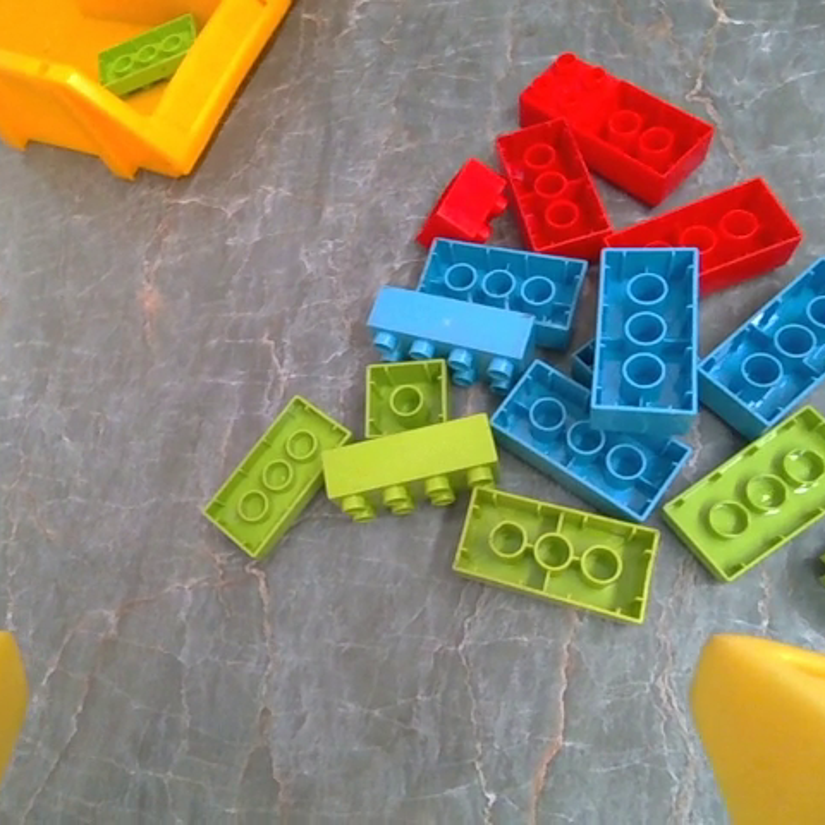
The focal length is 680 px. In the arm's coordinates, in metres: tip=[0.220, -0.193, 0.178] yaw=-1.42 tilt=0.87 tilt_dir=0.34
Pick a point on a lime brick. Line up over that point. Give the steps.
Lime brick: pixel (146, 52)
Spot straight below the gripper: (466, 684)
Offset right in the image ≈ -0.160 m
Offset up in the image ≈ 0.349 m
Image right, in the arm's axes = (cos(yaw), sin(yaw)) = (cos(-1.42), sin(-1.42)) = (0.150, -0.989)
Image up, in the arm's axes = (-sin(yaw), cos(yaw)) = (0.989, 0.150)
Move = offset right × image right + offset up × image up = -0.160 × (0.150, -0.989) + 0.349 × (0.989, 0.150) = (0.321, 0.211) m
Target = tip + move = (0.220, -0.193) + (0.321, 0.211) = (0.541, 0.018) m
Length of the move = √(0.321² + 0.211²) = 0.384 m
Already lined up (within 0.02 m)? 0.384 ≥ 0.02, so no
